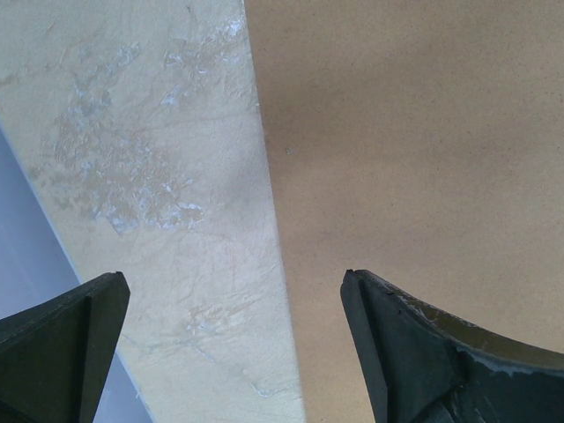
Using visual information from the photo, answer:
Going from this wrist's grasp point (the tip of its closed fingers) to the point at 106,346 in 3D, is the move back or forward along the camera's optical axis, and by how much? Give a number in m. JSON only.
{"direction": "back", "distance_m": 0.024}

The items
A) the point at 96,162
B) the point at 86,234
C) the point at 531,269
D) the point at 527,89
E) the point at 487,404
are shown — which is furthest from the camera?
the point at 86,234

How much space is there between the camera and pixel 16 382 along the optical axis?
7.5 cm

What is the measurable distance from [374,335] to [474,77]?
0.452ft

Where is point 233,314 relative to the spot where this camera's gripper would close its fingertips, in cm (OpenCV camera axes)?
(-1.6, 4.5, 11.4)

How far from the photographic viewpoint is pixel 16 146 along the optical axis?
0.256 m

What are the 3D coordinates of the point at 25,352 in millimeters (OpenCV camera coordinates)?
(-56, 31, 78)

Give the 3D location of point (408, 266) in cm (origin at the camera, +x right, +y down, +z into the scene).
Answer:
(7.2, 3.2, 22.3)

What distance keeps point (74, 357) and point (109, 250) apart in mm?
180

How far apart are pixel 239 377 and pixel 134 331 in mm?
88

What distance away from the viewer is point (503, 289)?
21.7 cm

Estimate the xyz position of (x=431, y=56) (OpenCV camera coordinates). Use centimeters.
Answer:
(7.2, -7.5, 18.8)

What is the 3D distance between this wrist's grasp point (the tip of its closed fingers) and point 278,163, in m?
0.091

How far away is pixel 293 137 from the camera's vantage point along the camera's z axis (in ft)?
0.698

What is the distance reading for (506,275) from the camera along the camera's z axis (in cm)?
21.4

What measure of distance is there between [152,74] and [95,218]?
0.111 metres

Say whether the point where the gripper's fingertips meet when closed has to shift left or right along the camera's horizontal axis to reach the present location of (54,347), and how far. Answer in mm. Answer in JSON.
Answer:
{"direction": "left", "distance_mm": 39}

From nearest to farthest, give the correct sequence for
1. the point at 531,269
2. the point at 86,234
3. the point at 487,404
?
the point at 487,404, the point at 531,269, the point at 86,234

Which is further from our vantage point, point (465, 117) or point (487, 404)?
point (465, 117)

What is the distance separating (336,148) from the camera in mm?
210

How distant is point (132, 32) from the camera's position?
0.215 meters

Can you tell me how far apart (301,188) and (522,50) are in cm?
12.3

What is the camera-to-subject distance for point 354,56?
0.637 feet

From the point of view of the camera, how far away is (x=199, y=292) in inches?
10.27

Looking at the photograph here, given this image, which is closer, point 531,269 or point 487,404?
point 487,404

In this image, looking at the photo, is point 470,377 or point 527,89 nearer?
point 470,377

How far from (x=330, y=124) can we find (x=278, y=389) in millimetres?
191
